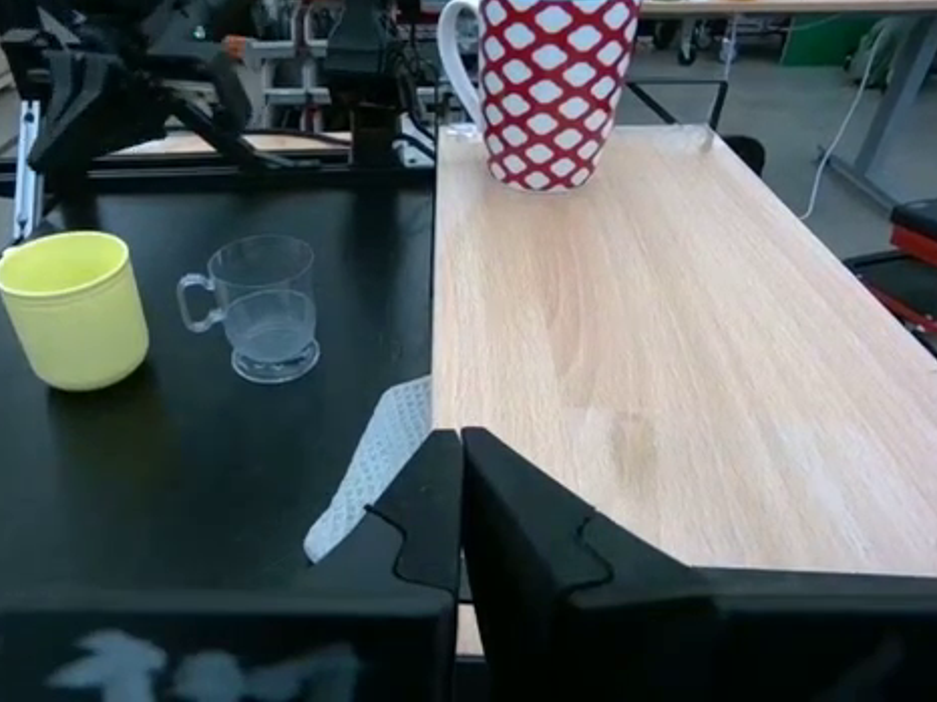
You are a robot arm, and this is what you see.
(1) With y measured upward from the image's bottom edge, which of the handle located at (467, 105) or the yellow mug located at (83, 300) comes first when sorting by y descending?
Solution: the handle
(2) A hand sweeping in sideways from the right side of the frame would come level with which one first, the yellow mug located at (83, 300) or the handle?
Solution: the handle
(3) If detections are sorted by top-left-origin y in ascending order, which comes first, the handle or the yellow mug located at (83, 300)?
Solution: the handle
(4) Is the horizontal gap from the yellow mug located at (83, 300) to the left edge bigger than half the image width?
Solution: no
